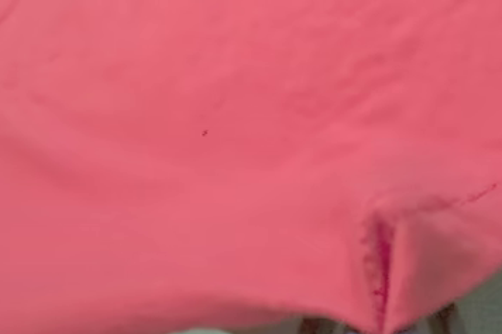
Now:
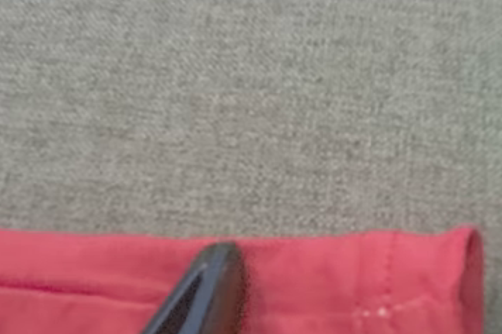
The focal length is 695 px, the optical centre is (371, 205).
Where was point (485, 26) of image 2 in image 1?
out of view
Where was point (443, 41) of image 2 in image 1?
out of view
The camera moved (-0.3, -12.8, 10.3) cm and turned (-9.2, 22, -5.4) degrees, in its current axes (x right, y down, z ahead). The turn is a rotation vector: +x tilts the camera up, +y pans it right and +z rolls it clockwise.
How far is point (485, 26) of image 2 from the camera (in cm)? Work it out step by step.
Same point in image 1: out of view, so can't triangulate
Depth by eye ≈ 12.1 cm
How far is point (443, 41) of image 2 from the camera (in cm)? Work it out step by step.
Same point in image 1: out of view, so can't triangulate
Depth by eye ≈ 12.0 cm
